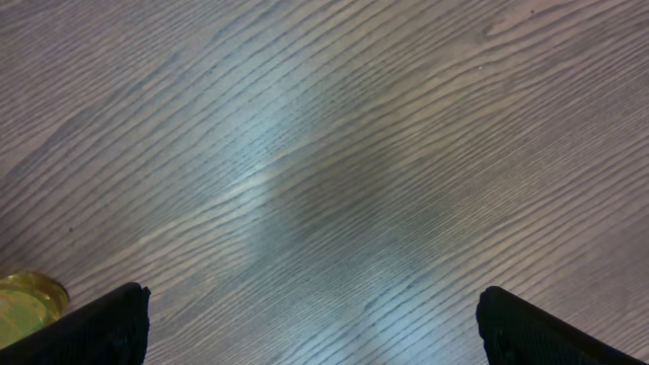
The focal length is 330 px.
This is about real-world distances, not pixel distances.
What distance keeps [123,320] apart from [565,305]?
39.7 cm

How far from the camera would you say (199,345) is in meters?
0.311

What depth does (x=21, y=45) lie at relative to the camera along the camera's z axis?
0.884 ft

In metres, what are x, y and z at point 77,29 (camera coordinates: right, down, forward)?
(-0.203, -0.125, 0.270)

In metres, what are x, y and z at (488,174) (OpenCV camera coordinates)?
(0.157, -0.006, 0.308)

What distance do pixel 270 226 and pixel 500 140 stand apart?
0.747 ft

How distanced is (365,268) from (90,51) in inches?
12.05

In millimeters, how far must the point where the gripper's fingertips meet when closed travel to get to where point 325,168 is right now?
208

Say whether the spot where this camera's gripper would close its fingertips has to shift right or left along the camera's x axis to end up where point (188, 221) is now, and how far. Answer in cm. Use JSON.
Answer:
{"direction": "left", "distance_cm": 12.0}

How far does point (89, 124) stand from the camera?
0.920ft

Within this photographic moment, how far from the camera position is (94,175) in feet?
0.938

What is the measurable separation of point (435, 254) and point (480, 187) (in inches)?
3.03

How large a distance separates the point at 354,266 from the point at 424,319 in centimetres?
9.1

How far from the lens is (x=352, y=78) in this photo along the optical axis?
289 mm

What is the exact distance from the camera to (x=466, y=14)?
0.288m

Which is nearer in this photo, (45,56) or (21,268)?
(45,56)

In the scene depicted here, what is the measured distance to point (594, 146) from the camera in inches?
12.23

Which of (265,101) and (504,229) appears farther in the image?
(504,229)

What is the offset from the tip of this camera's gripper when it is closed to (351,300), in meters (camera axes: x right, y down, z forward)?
(0.029, 0.080, 0.220)

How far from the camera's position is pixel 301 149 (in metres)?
0.294

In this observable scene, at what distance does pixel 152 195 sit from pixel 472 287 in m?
0.313

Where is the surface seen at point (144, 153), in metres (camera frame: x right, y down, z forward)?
(-0.155, -0.024, 0.286)

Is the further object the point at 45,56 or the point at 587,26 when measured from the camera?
the point at 587,26

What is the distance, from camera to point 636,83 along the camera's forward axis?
0.306 m

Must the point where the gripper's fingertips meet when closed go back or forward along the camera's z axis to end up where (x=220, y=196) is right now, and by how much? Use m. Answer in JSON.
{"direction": "forward", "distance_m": 0.200}
